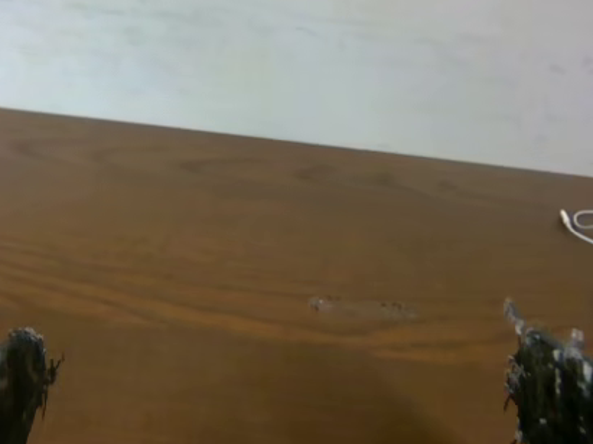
Prompt: How far into the scene is point x=237, y=33, counting from the camera? I need it in m. Return JSON.
Response: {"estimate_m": 0.550}

Prompt: Along the camera's optical axis, how much farther is the plain pale wall located at x=246, y=28 than point x=433, y=265? I need it in m. Return JSON.
Response: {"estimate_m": 0.122}

Prompt: What is the distance between the camera and point x=326, y=362? I need it in m. Return JSON.
Response: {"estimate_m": 0.317}

Prompt: farther from camera: point x=390, y=35 than point x=381, y=222? Return JSON.
Response: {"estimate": true}

Prompt: Estimate the distance that separates point x=381, y=222 and point x=292, y=352. I need it in m. Return JSON.
Response: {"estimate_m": 0.198}

Prompt: Estimate, in the real 3D scene, the distance from point x=510, y=342 to the plain pale wall located at x=246, y=28. I need it in m. Return JSON.
Response: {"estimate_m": 0.431}

Prompt: Can you tell how far point x=510, y=342 is from the camera? I need it in m. Return JSON.
Response: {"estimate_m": 0.354}

Prompt: Distance of point x=292, y=352 from the lens? I need it in m. Return JSON.
Response: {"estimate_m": 0.320}

